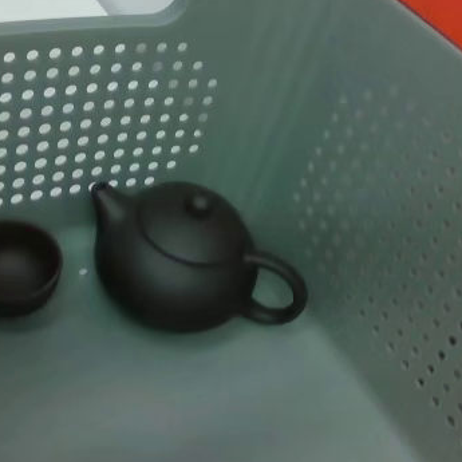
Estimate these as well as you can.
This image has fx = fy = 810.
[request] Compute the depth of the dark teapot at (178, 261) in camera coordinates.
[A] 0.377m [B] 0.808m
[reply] [A] 0.377m
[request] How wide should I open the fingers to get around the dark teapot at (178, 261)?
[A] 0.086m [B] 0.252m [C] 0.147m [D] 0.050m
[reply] [A] 0.086m
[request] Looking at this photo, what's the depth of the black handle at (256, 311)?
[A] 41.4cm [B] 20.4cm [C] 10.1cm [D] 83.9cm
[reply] [A] 41.4cm
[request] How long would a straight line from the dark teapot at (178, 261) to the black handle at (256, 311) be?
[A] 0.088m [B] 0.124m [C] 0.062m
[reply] [C] 0.062m
